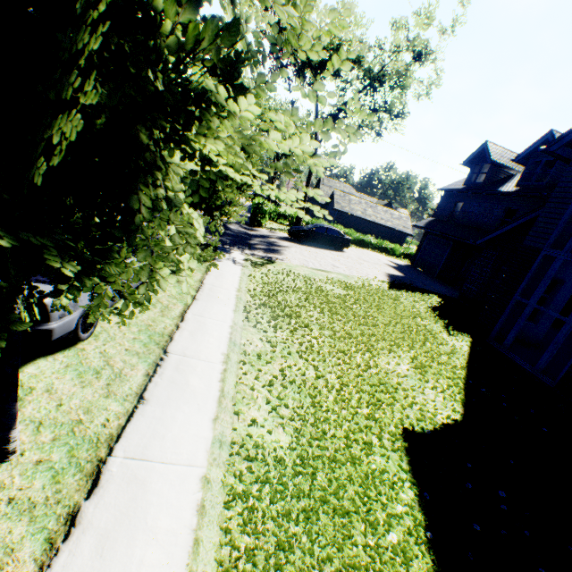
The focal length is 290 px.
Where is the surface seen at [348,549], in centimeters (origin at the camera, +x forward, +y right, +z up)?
(334, 72, -307)

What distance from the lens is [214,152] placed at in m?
1.58

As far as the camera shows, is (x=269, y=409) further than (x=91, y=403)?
Yes

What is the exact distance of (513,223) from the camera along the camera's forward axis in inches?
557

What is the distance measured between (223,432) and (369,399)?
132 inches

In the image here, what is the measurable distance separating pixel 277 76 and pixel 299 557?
4.50 m

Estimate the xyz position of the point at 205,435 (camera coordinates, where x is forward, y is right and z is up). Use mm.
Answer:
(4168, -1179, -2182)

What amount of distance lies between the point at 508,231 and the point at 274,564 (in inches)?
688

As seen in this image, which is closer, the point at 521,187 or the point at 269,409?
the point at 269,409

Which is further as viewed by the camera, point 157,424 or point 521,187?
point 521,187

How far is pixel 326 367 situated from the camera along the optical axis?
7047 millimetres

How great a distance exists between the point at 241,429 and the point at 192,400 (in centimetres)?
93

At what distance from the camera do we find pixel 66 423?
369 centimetres

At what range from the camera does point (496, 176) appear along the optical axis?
21016mm

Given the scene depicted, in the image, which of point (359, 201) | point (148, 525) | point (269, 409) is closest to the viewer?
point (148, 525)

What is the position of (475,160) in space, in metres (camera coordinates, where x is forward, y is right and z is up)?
(22.38, 14.86, 9.82)

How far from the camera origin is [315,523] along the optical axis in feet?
11.7

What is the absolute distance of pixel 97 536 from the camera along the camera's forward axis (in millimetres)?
2773

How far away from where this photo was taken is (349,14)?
153 cm

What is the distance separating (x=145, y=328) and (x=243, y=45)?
5569mm

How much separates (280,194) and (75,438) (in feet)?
13.1

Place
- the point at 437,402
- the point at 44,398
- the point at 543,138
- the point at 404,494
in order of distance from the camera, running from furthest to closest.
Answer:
the point at 543,138
the point at 437,402
the point at 404,494
the point at 44,398

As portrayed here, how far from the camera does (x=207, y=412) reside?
180 inches
